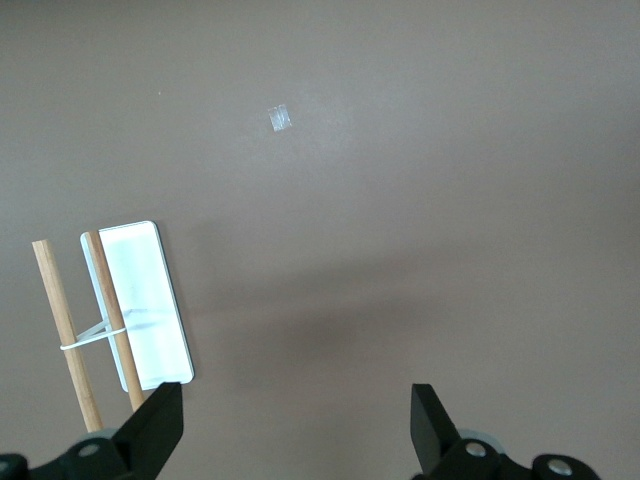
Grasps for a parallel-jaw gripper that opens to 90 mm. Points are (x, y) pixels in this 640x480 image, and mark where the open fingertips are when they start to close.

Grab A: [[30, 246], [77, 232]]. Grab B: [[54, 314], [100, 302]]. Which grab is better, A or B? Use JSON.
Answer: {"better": "B", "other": "off_balance"}

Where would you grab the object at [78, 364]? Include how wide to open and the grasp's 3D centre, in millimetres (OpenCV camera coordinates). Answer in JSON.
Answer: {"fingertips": [[58, 341], [102, 307]], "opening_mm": 69, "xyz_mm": [-278, 92, 441]}

